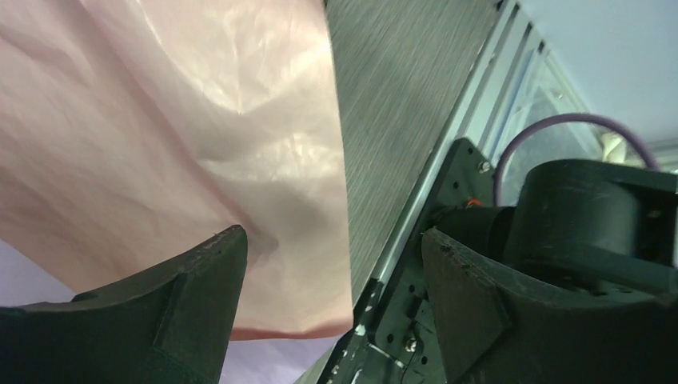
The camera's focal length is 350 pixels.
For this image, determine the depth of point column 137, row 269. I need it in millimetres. 181 millimetres
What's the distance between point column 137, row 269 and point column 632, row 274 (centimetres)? 24.0 centimetres
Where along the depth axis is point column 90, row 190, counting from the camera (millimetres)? 171 millimetres
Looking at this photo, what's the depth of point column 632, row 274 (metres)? 0.154 metres
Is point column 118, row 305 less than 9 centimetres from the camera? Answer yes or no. yes
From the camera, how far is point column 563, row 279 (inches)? 6.7 inches
